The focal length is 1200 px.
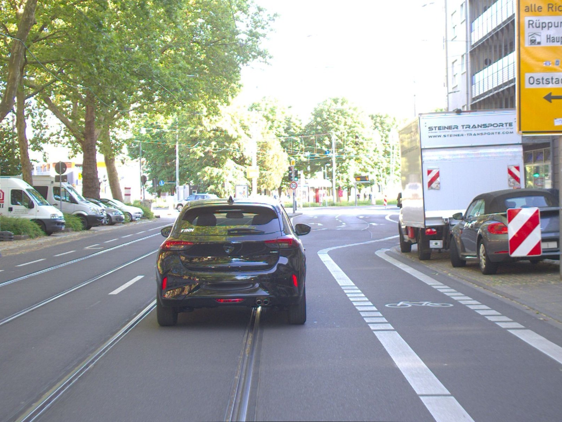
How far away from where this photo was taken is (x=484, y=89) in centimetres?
6324

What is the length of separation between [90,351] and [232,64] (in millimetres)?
67097

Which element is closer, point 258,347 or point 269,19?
point 258,347

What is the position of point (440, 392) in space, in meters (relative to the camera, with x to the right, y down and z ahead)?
(1.22, 1.38, 9.22)

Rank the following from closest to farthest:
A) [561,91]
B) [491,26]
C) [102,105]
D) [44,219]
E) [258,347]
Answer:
[258,347]
[561,91]
[44,219]
[491,26]
[102,105]

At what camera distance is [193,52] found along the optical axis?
68.2 m

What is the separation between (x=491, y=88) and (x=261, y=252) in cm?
4974

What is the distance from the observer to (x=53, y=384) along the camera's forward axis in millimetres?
9813

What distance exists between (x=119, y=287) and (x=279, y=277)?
737 centimetres

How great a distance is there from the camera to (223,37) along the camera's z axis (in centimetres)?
7300

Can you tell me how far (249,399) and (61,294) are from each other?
9978 mm

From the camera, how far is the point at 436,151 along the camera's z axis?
25.2 meters

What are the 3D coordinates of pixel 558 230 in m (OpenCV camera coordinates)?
(4.79, 0.33, 20.74)

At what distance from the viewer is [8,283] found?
69.6 ft

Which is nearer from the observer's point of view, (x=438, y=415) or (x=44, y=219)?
(x=438, y=415)

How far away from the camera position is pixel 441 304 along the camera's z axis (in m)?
16.0

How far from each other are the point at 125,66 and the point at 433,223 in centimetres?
2923

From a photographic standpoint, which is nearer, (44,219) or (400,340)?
(400,340)

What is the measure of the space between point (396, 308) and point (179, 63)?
54.2 m

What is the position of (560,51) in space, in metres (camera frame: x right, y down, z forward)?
(4.42, -2.50, 18.96)

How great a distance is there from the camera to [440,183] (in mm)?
25104

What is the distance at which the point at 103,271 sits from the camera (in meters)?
23.9

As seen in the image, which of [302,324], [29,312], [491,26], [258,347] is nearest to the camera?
[258,347]
